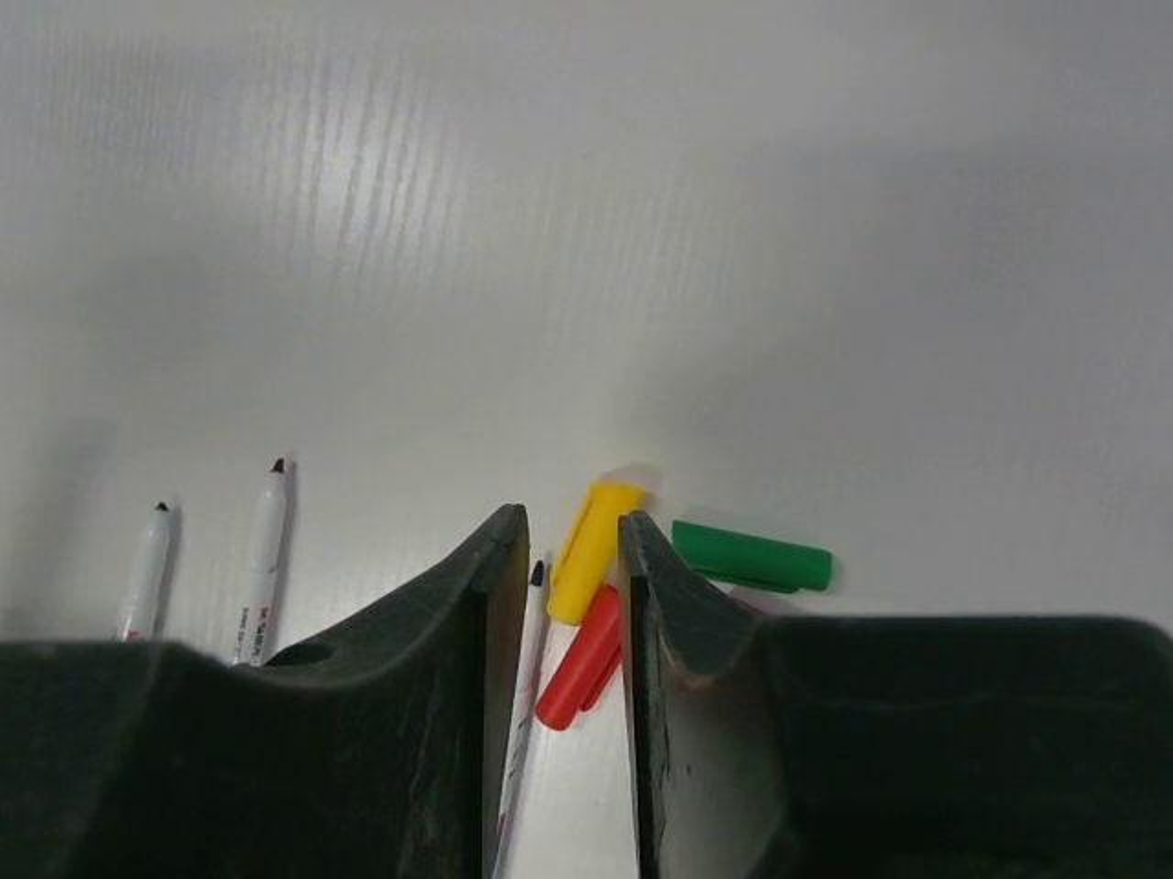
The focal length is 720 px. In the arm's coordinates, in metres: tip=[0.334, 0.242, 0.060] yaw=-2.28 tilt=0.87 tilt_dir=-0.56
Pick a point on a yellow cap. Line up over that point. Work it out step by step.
Yellow cap: at (583, 559)
Spot straight below the gripper: (621, 491)
Gap right in the picture ≈ -0.008 m
Gap up in the picture ≈ -0.018 m
Picture right, in the arm's axes = (cos(yaw), sin(yaw)) = (cos(-2.28), sin(-2.28)) = (-0.651, -0.759)
Picture up, in the arm's axes = (-sin(yaw), cos(yaw)) = (0.759, -0.651)
Move = gap right × picture right + gap up × picture up = -0.008 × (-0.651, -0.759) + (-0.018) × (0.759, -0.651) = (-0.008, 0.018) m
New position = tip + move = (0.334, 0.242) + (-0.008, 0.018) = (0.326, 0.260) m
Length of the move = √((-0.008)² + 0.018²) = 0.01970 m
Lined up before moving (within 0.02 m)? 0.01970 < 0.02, so yes
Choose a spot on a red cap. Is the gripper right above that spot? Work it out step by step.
Red cap: at (592, 658)
Spot straight below the gripper: (621, 491)
Gap right in the picture ≈ -0.007 m
Gap up in the picture ≈ -0.044 m
Picture right, in the arm's axes = (cos(yaw), sin(yaw)) = (cos(-2.28), sin(-2.28)) = (-0.651, -0.759)
Picture up, in the arm's axes = (-sin(yaw), cos(yaw)) = (0.759, -0.651)
Move = gap right × picture right + gap up × picture up = -0.007 × (-0.651, -0.759) + (-0.044) × (0.759, -0.651) = (-0.029, 0.034) m
New position = tip + move = (0.334, 0.242) + (-0.029, 0.034) = (0.305, 0.276) m
Length of the move = √((-0.029)² + 0.034²) = 0.045 m
Lined up (within 0.02 m)? 0.045 ≥ 0.02, so no
